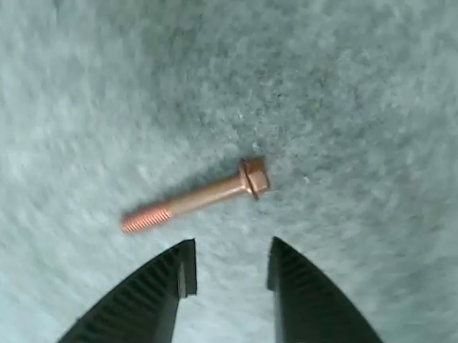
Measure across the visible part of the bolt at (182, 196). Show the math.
Real size ≈ 7.2 cm
Edges: (127, 212), (265, 174)
Size in the image = sqrt((265 - 127)^2 + (212 - 174)^2) = 143 px
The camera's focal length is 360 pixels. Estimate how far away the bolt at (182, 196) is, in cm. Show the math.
Depth = focal length * real size / size in the image = 360 * 7.2 / 143 = 18.1 cm
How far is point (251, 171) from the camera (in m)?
0.16
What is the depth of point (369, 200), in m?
0.17
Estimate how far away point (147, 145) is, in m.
0.17
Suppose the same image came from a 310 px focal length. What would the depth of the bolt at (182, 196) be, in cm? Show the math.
Depth = focal length * real size / size in the image = 310 * 7.2 / 143 = 15.6 cm
